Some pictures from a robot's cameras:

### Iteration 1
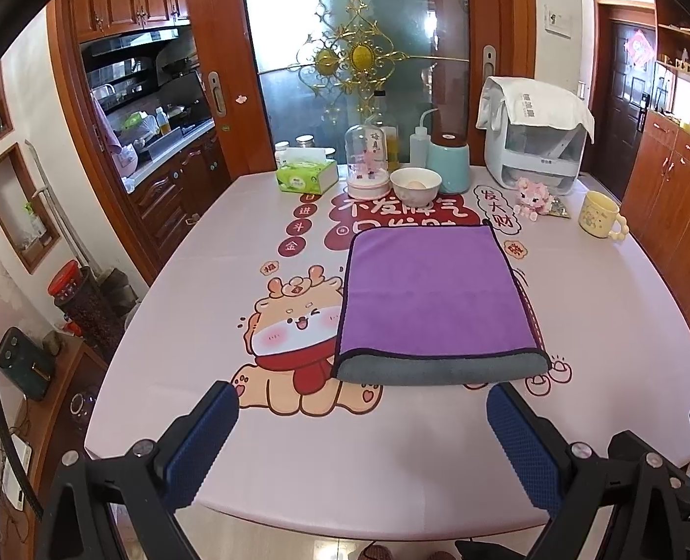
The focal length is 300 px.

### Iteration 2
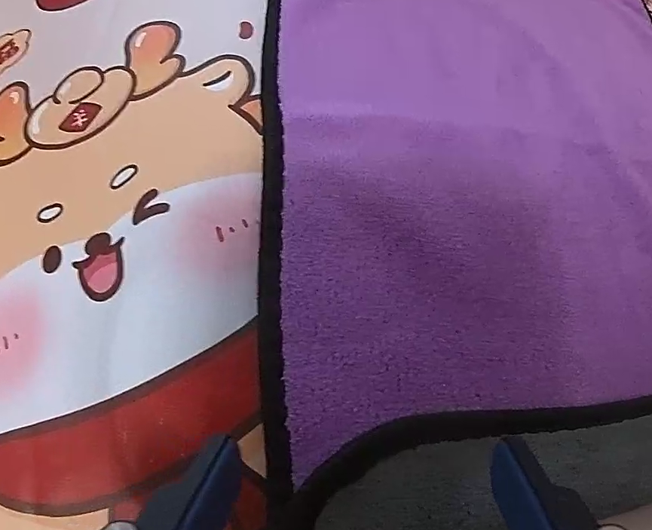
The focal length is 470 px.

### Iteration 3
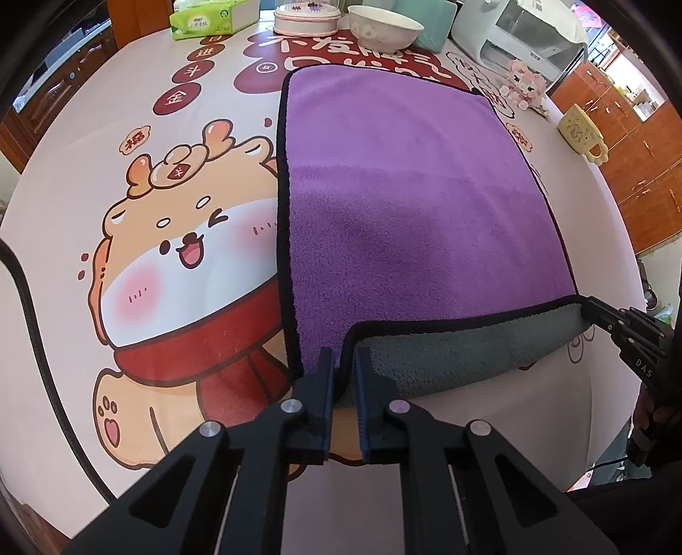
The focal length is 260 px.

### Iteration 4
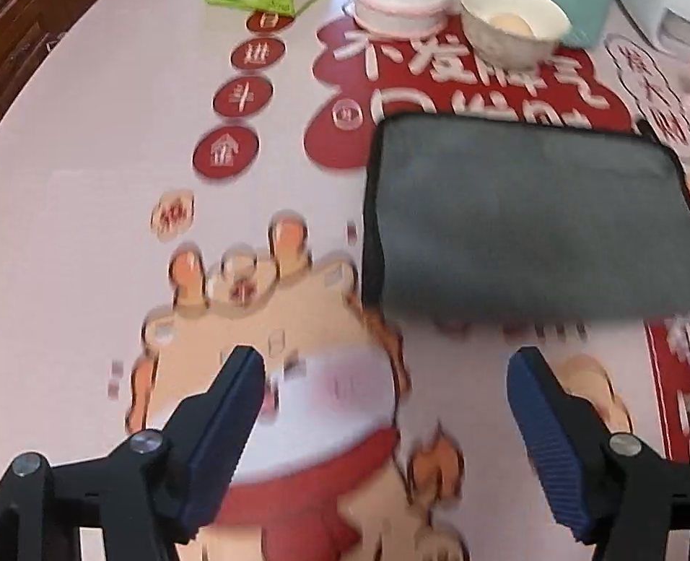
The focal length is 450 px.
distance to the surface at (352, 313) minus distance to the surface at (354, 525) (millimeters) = 56
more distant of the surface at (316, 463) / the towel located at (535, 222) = towel located at (535, 222)
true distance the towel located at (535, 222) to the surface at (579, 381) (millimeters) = 118
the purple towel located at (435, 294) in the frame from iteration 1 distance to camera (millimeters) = 462
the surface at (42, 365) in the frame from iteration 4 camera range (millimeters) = 267
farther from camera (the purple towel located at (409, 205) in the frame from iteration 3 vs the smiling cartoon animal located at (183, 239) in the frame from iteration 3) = purple towel
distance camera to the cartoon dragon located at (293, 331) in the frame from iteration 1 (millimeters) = 447
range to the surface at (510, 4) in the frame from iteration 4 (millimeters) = 377
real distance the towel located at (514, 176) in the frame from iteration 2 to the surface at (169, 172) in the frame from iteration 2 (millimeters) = 137
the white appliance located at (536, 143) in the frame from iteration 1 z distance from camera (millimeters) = 596
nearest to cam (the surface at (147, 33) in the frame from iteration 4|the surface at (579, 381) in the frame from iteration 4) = surface at (579, 381) in the frame from iteration 4
